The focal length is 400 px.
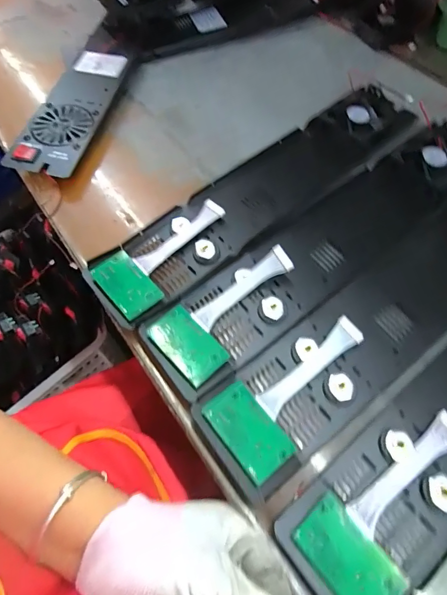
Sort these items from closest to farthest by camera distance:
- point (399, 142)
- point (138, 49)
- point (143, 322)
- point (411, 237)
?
point (143, 322), point (411, 237), point (399, 142), point (138, 49)

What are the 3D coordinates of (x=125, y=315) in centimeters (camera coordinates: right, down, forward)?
(-9.9, 1.6, 41.1)

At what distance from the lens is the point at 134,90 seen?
62.4cm

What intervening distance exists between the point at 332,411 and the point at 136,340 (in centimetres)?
19.9

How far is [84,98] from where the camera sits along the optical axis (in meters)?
0.581

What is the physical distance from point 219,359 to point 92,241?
23.9 centimetres

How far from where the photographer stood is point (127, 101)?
2.036 ft

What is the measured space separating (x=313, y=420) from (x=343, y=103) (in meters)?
0.429

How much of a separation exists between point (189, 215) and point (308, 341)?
0.206 meters

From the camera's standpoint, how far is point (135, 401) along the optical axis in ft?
1.858

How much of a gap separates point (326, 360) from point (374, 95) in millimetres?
403

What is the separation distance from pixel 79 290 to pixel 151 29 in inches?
21.72

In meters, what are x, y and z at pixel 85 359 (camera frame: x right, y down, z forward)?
(-0.301, 0.131, 0.897)

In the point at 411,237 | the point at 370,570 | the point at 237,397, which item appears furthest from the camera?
the point at 411,237

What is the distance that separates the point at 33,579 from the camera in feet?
0.857

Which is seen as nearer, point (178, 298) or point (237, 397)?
point (237, 397)

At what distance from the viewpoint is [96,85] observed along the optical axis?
0.602 m

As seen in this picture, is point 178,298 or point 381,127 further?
point 381,127

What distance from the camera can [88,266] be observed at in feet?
1.451

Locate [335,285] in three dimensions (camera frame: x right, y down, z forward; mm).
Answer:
(121, -14, 431)

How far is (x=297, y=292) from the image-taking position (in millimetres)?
427

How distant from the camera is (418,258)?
17.36 inches
